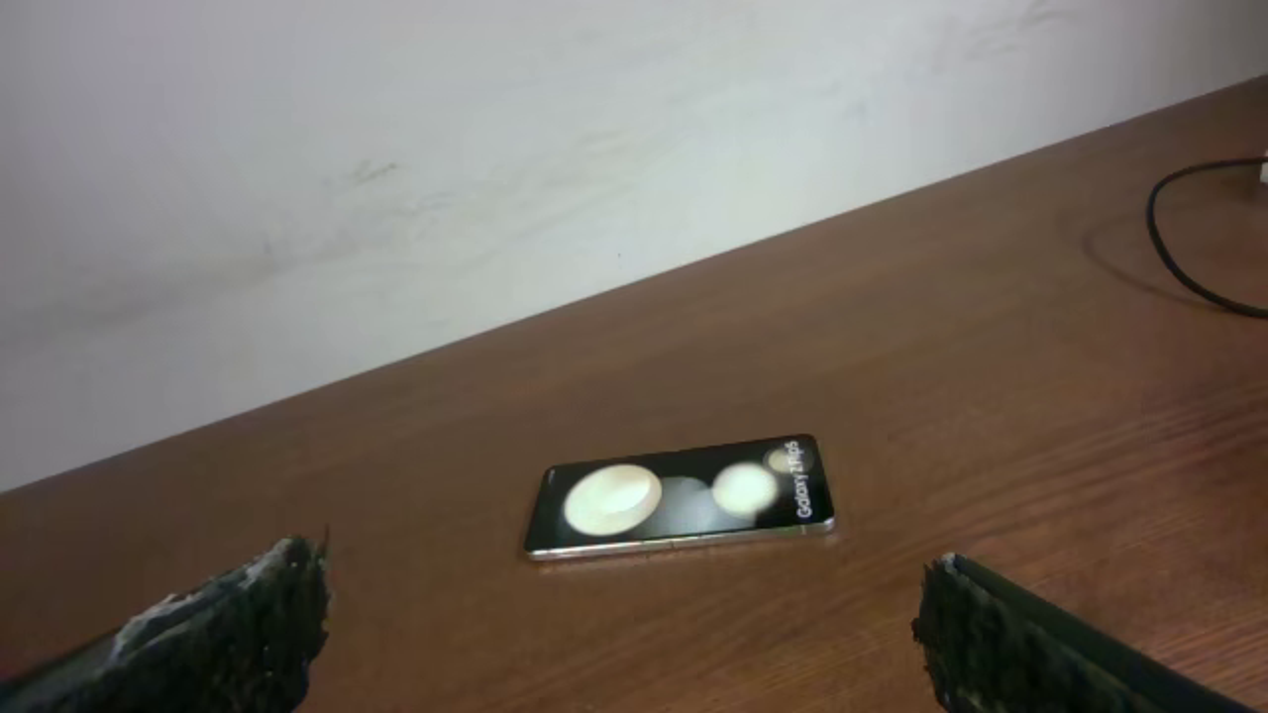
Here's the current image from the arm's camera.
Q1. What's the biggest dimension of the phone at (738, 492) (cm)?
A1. About 16.5 cm.

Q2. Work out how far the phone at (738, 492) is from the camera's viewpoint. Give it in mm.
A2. About 346 mm.

